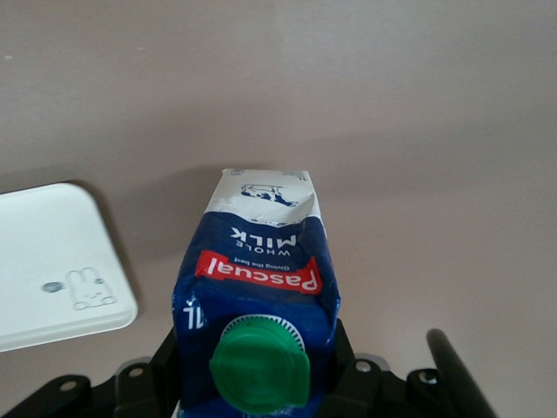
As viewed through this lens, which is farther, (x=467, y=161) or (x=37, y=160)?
(x=467, y=161)

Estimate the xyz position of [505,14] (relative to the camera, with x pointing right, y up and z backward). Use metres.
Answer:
(0.249, 0.218, -0.371)

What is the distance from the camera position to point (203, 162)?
408 millimetres

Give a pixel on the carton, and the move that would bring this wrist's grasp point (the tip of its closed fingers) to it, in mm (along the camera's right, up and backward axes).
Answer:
[257,271], offset (1, 34, 18)

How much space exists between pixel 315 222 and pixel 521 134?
1.236 feet

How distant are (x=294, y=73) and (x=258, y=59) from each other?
43 millimetres

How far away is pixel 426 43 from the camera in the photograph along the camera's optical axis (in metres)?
0.38

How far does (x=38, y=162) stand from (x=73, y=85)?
0.10 m

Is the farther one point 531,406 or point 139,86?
point 531,406

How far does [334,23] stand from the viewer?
1.190 ft

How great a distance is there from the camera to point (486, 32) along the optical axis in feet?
1.24

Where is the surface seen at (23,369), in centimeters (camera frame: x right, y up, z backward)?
(-38.5, -23.9, -50.2)

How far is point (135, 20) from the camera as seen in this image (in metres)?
0.35

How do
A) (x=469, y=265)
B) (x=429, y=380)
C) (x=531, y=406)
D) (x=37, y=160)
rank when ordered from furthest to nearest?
(x=531, y=406)
(x=469, y=265)
(x=37, y=160)
(x=429, y=380)

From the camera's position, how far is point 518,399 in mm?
607

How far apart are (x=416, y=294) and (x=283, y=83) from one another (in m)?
0.36

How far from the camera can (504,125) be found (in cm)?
41.7

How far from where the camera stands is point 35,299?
45.5 centimetres
